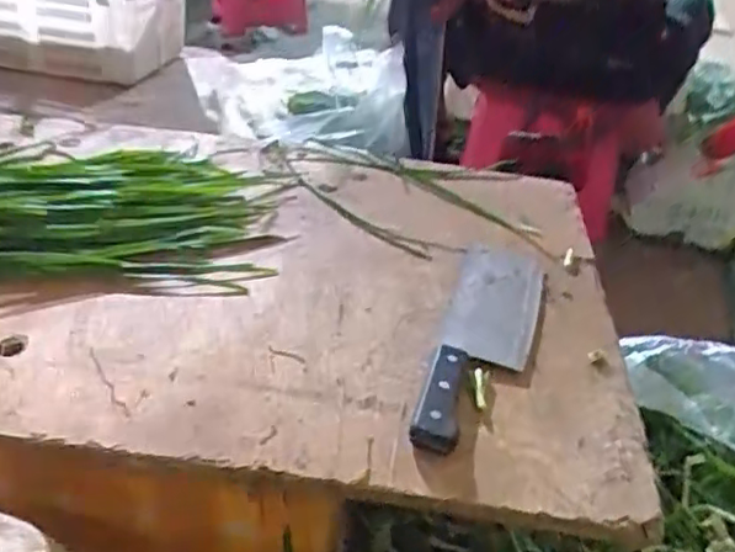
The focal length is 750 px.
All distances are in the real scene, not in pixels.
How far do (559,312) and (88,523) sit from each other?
1.353ft

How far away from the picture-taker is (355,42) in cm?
197.8

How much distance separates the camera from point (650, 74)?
163.2 centimetres

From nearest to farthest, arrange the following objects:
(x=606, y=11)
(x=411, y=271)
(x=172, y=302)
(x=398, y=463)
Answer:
(x=398, y=463) < (x=172, y=302) < (x=411, y=271) < (x=606, y=11)

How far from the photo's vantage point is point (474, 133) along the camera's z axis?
1664mm

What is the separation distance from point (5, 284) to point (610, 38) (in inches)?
52.80

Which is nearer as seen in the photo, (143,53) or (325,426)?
(325,426)

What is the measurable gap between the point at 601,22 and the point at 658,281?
56.7cm

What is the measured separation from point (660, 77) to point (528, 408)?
1347 millimetres

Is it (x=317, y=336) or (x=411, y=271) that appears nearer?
(x=317, y=336)

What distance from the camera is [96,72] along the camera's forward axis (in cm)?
192.9

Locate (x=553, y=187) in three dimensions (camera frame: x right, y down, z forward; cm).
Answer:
(21.5, -10.2, 87.1)

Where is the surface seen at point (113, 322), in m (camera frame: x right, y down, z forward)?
(-0.192, 0.035, 0.572)

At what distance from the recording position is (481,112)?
1636 mm

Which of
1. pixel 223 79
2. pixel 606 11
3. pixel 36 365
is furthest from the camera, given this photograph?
pixel 223 79

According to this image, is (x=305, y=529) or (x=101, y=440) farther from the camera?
(x=305, y=529)

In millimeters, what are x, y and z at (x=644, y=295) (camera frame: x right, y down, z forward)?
(620, 43, 1685)

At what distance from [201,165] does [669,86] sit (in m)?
1.284

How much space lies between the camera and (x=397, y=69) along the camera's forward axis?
1862 mm

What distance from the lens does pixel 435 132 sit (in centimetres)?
192.9

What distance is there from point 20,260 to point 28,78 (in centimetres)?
156.9

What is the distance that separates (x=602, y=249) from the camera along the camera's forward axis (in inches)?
66.51

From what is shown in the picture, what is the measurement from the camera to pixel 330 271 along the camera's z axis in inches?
26.13
